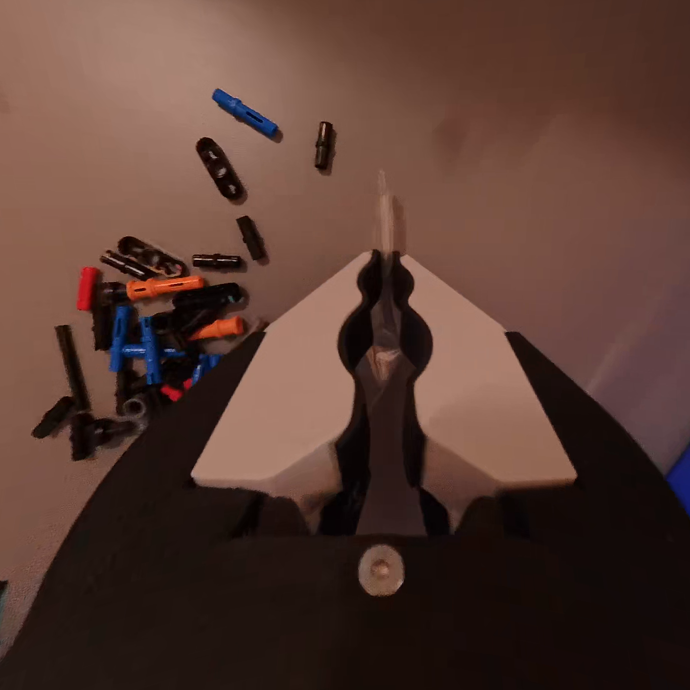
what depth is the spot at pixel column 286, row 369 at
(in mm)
About 87mm
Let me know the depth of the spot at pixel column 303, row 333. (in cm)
About 9.6cm
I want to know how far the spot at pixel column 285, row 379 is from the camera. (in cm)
About 8.5cm
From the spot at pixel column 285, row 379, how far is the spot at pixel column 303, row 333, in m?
About 0.015m
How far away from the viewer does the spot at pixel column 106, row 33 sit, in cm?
About 13.7cm
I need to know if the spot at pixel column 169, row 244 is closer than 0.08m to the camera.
No
